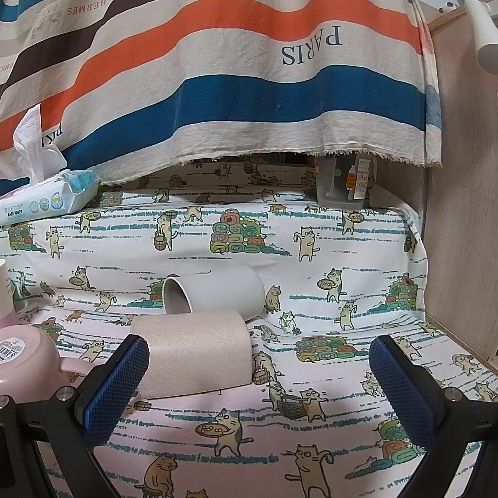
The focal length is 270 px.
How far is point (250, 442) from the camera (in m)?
0.17
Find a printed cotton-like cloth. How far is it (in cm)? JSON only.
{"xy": [147, 69], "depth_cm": 30.6}
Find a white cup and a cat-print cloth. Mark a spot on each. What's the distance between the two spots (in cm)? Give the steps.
White cup: at (232, 287), depth ~ 31.4 cm
Cat-print cloth: at (308, 445), depth ~ 17.0 cm
Gap in the image plane ~ 13.3 cm
Depth gap = 31.4 - 17.0 = 14.4 cm
Distance = sqrt(gap in the image plane**2 + depth gap**2) = sqrt(13.3**2 + 14.4**2) = 19.6 cm
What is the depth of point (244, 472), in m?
0.14
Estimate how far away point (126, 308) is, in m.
0.37
